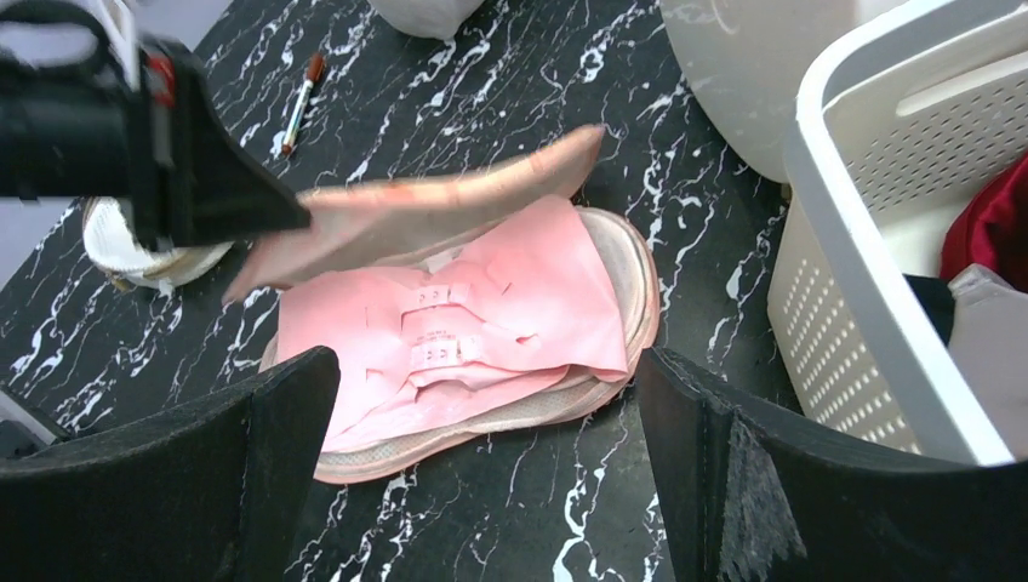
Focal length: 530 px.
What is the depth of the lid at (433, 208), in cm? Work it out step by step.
True size ≈ 24.7 cm
Edges: (253, 250), (589, 172)
Apparent size = √((589 − 253)² + (250 − 172)²) = 345 px
Depth = focal length × true size / apparent size = 530 × 24.7 / 345 = 37.9 cm
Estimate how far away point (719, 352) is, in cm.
36.2
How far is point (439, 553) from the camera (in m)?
0.357
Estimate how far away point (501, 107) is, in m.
0.513
